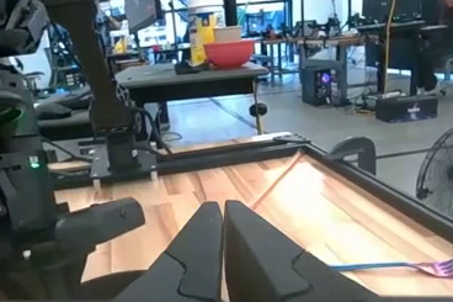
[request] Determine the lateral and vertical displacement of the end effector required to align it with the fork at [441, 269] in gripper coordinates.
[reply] 25.1 cm to the right, then 20.1 cm down
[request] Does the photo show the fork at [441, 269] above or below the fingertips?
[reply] below
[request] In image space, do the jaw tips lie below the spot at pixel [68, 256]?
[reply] no
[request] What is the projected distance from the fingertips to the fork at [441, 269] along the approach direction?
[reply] 24.0 cm
